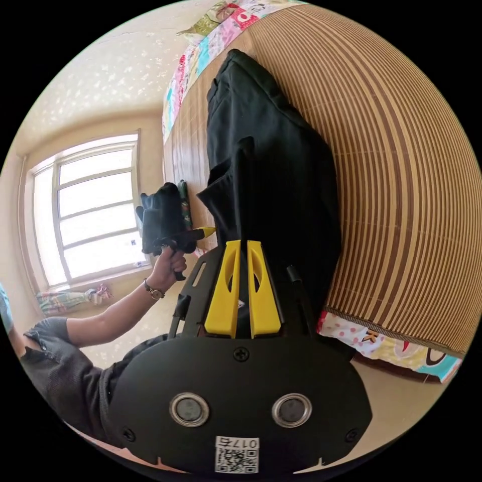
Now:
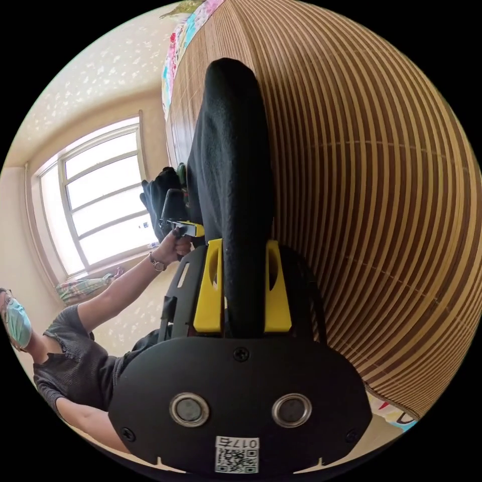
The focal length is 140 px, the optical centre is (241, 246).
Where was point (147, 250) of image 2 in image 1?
[133, 268]
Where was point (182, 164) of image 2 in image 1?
[183, 181]
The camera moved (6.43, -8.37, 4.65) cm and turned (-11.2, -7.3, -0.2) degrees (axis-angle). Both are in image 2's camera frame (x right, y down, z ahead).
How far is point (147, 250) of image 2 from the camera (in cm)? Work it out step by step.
Match in image 1: (133, 268)
Lens distortion: too large to triangulate
Estimated depth ≈ 186.0 cm
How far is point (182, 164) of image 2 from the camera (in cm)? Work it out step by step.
Match in image 1: (183, 181)
Lens distortion: too large to triangulate
Estimated depth ≈ 58.6 cm
